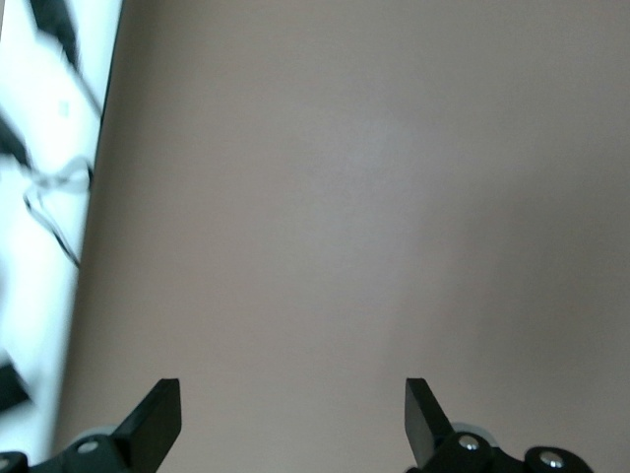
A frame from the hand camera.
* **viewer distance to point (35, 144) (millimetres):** 450
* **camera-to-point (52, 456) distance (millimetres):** 604
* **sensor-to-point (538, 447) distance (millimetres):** 98
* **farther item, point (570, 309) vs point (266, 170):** point (266, 170)
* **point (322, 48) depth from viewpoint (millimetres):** 455
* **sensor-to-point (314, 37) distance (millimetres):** 456
